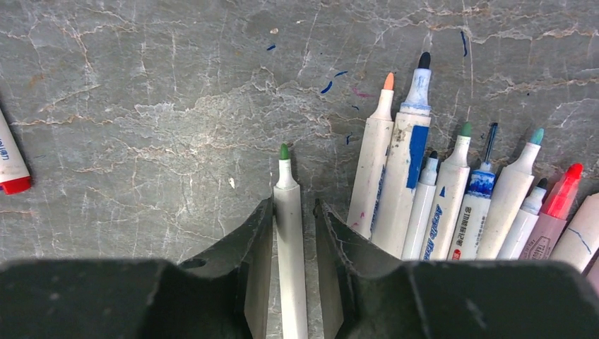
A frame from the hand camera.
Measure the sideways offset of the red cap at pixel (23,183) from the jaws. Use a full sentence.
The lateral offset of the red cap at pixel (23,183) from the gripper fingertips is 14.0 cm left.
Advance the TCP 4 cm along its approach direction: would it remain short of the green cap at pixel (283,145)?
no
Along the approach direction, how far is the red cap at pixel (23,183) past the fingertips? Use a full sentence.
The red cap at pixel (23,183) lies ahead of the gripper tips, along the gripper axis, by 1.2 cm.
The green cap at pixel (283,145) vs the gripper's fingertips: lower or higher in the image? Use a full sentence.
The green cap at pixel (283,145) is higher in the image.
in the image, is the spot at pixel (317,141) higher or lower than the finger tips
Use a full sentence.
In the image, the spot at pixel (317,141) appears higher than the finger tips.
